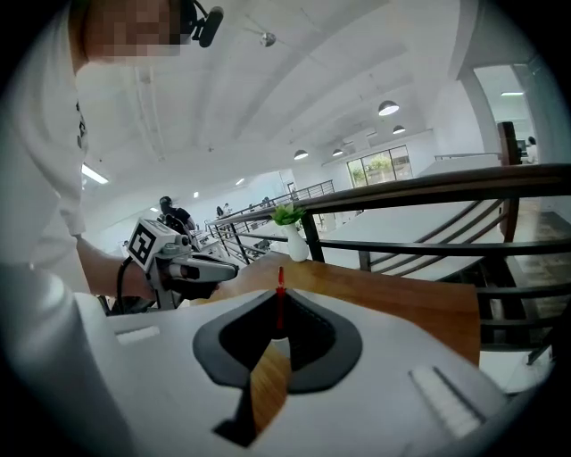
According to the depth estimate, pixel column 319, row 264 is 2.0 ft from the camera.
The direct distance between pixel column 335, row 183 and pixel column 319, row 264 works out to 25.6 ft.
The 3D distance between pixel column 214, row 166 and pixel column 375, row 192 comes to 17.3 ft.
